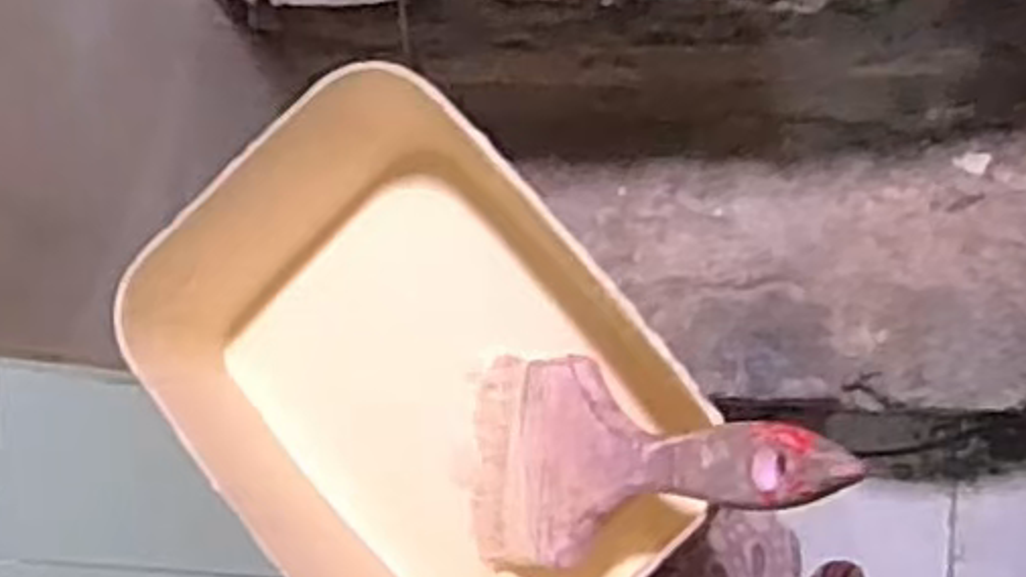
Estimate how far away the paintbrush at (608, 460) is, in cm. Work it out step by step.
Edge pixels: (473, 467), (865, 467)
Real size across the line of sight ≈ 12.6 cm
Size in pixels = 865 - 473 = 392 px
Focal length ≈ 1280 px
Depth = focal length * real size / size in pixels = 1280 * 12.6 / 392 = 41.1 cm
